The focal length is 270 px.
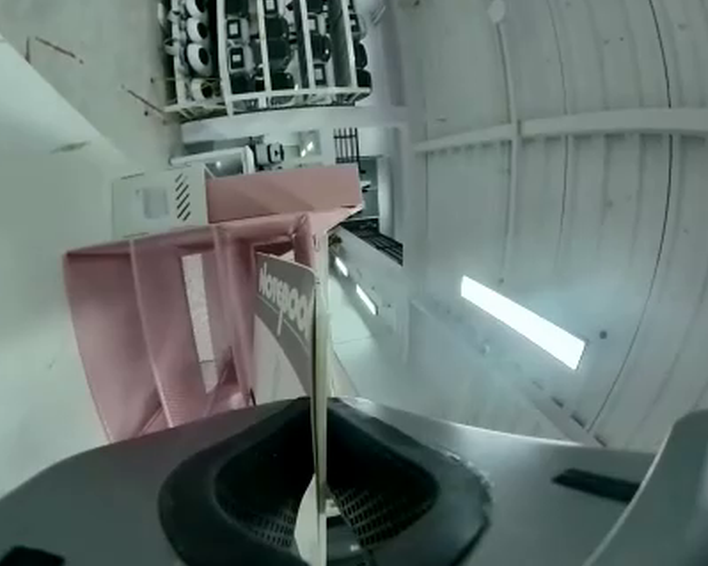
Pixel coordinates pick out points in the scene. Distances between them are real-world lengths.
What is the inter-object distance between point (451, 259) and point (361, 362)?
2.27 m

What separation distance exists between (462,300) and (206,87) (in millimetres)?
3571

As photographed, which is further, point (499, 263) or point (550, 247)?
point (499, 263)

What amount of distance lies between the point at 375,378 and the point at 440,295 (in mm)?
1643

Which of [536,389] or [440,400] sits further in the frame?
[440,400]

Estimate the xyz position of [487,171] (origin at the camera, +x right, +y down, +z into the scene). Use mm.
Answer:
(1290, -1039, 2352)

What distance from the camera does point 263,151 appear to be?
18.382ft

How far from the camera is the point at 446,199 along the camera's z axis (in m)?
3.06

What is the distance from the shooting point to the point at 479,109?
2198mm

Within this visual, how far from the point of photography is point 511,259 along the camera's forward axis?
2.29 metres

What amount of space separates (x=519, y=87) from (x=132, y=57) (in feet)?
9.91

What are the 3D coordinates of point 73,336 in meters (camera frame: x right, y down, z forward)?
(-0.266, 0.057, 0.175)

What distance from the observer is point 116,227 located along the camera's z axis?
0.822 feet

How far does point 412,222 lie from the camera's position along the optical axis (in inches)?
137.73

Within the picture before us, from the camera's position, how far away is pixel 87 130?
0.635 feet

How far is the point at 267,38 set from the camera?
1.96m

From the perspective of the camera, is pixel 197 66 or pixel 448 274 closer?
pixel 197 66

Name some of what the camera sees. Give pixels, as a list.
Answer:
- organizer [162, 322]
- notebook [286, 311]
